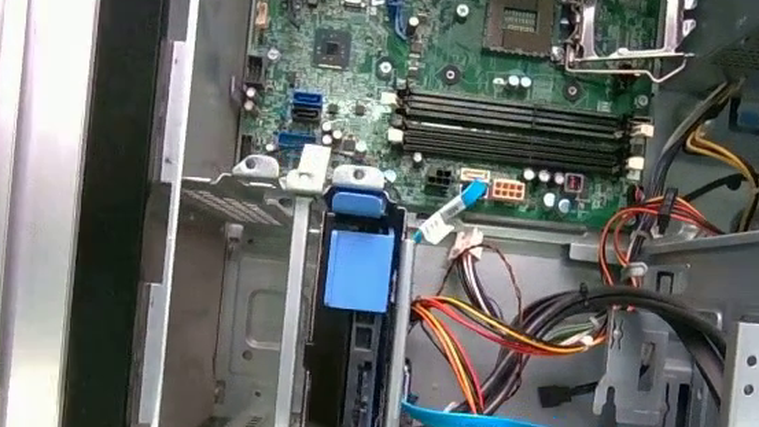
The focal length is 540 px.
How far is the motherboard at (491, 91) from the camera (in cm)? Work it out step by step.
Physical span ≈ 24.2 cm
Endpoints: (244, 91), (651, 91)
Span in the image = 651 - 244 = 407 px
Distance = focal length * physical span / span in the image = 540 * 24.2 / 407 = 32.1 cm
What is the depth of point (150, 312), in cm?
17.0
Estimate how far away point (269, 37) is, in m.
0.317
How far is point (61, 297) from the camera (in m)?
0.333
